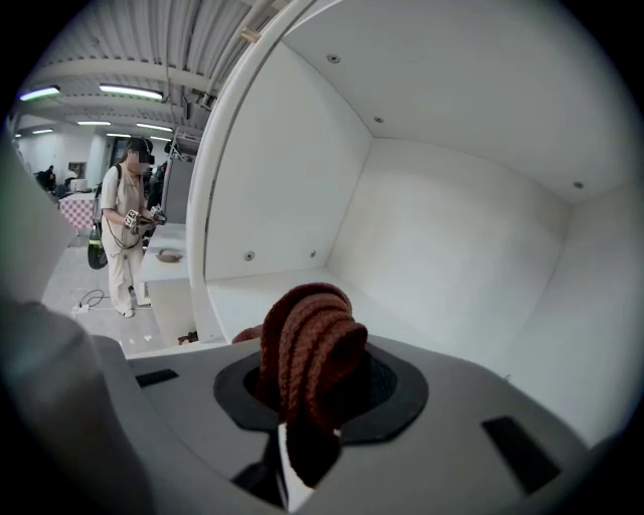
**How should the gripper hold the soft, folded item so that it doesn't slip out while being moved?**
Firmly, by its bunched folds

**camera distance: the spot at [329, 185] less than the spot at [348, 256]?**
yep

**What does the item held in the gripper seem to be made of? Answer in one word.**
Fabric

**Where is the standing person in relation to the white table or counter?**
The person is standing next to the white table.

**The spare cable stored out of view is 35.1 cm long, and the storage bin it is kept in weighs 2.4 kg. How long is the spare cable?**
35.1 cm

